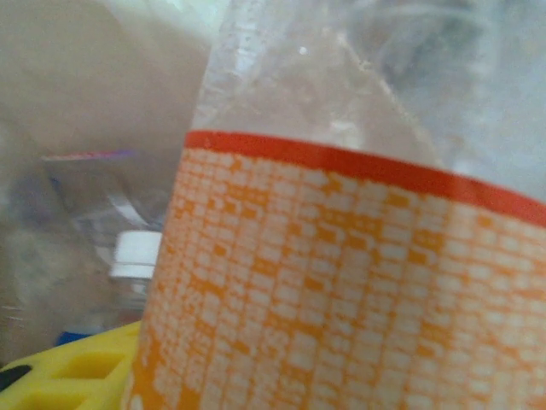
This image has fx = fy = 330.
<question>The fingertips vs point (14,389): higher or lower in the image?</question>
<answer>Higher</answer>
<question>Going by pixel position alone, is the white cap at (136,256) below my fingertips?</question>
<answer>No</answer>
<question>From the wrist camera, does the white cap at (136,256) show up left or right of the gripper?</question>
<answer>Left</answer>
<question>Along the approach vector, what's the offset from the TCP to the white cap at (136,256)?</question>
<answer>5 cm</answer>
